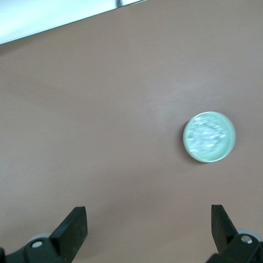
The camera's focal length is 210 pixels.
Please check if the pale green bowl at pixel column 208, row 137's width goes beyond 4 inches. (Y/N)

Y

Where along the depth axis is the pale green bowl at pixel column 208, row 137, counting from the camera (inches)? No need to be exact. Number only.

23

